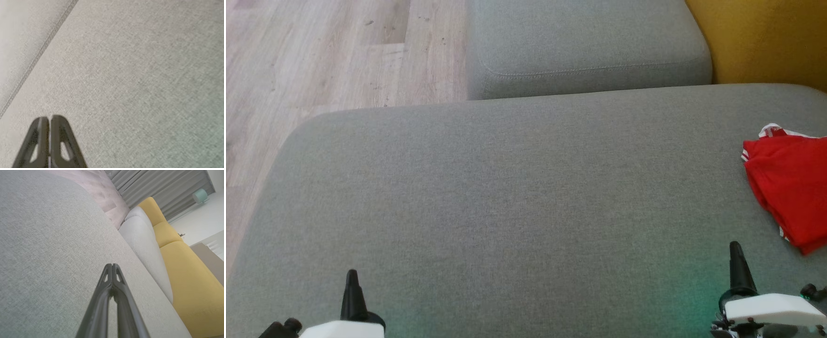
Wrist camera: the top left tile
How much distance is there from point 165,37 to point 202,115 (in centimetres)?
7.2

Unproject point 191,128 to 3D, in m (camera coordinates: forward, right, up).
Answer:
(0.171, 0.043, -0.025)

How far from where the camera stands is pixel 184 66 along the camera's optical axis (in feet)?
0.64

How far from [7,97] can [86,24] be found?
1.197 feet

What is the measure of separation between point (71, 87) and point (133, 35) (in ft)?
0.26

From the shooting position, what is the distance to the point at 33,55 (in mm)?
617

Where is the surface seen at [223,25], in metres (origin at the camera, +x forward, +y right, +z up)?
(0.191, 0.065, 0.035)

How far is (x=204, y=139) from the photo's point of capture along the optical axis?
16.3 cm

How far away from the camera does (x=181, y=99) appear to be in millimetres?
184

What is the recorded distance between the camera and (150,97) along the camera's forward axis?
0.660 ft

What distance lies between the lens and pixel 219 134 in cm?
15.9

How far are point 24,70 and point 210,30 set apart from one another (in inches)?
19.42

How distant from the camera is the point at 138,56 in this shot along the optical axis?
231mm

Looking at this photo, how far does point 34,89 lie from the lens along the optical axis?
1.199 ft

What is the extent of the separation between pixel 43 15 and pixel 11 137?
14.57 inches

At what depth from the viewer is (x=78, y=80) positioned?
0.28 meters

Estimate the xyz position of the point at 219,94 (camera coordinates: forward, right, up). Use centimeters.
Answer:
(17.0, 5.6, -0.6)
